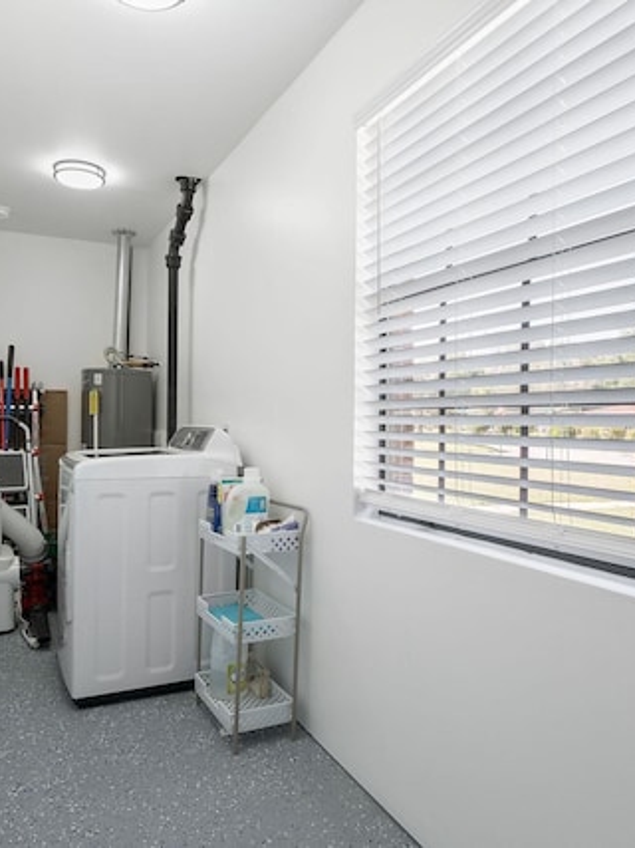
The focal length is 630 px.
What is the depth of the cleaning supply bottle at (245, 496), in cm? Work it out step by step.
Edges: (246, 467), (246, 532)
True span ~ 25.3 cm
Apparent span = 532 - 467 = 65 px
Depth = focal length * true span / apparent span = 630 * 25.3 / 65 = 245.2 cm
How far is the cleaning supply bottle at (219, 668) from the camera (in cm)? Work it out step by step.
Edges: (222, 635), (219, 696)
True span ~ 25.4 cm
Apparent span = sqrt((222 - 219)**2 + (696 - 635)**2) = 61 px
Depth = focal length * true span / apparent span = 630 * 25.4 / 61 = 262.3 cm
